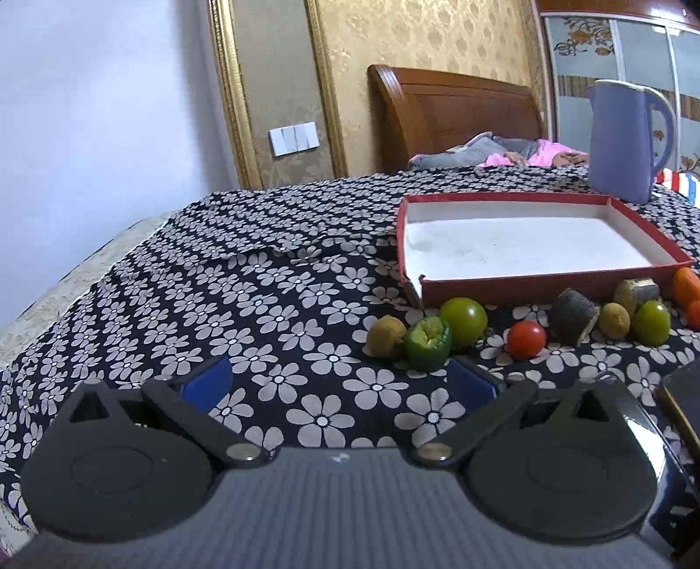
Would the red tomato at (526, 336) appear on the right or left if this photo were shown mirrored? -> left
Suppose the red tomato at (526, 336) gets flicked horizontally so it crosses the whole picture before leaving. Does it go right or left? -> left
Shifting my gaze from the small yellow fruit at (613, 321) to the brown-yellow fruit at (385, 336) in this shot, do my eyes move right or left? -> left
If a crop box centered on the small yellow fruit at (613, 321) were slid until it was centered on the brown-yellow fruit at (385, 336), would it slide right or left? -> left
